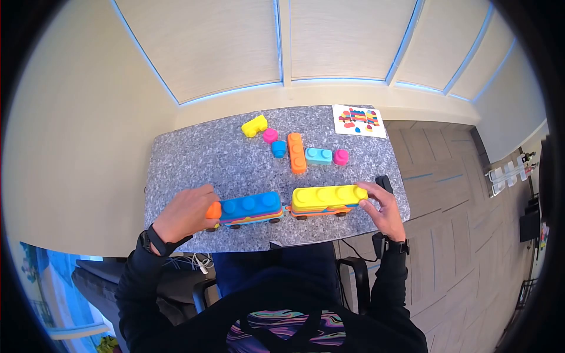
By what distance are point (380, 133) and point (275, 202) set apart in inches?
20.36

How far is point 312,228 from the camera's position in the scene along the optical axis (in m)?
0.53

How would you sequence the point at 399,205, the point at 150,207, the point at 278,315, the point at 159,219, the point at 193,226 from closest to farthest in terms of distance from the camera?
the point at 159,219
the point at 193,226
the point at 278,315
the point at 399,205
the point at 150,207

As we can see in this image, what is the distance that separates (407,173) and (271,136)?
4.637 ft

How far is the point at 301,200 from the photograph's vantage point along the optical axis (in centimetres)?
39.0

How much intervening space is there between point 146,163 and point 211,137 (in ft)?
1.66

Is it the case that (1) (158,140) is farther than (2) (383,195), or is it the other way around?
(1) (158,140)

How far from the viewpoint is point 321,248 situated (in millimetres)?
678

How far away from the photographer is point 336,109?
2.135 feet

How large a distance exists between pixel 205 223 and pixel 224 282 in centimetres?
35.0

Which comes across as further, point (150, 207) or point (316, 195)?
point (150, 207)

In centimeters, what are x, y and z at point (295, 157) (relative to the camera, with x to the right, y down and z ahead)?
(5.4, -7.4, 55.8)

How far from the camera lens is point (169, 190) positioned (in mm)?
592

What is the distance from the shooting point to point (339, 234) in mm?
518

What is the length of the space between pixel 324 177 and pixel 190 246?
50.5 centimetres

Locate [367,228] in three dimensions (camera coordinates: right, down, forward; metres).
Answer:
(0.287, 0.152, 0.517)

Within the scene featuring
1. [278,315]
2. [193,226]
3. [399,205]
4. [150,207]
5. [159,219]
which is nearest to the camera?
[159,219]

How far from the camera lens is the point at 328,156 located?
1.812ft

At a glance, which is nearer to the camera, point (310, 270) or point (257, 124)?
point (310, 270)

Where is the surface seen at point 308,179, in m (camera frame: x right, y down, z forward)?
(0.098, -0.006, 0.576)

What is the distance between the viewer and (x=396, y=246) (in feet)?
1.14

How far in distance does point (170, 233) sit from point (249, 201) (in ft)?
0.60

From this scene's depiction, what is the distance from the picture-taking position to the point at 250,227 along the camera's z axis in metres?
0.54
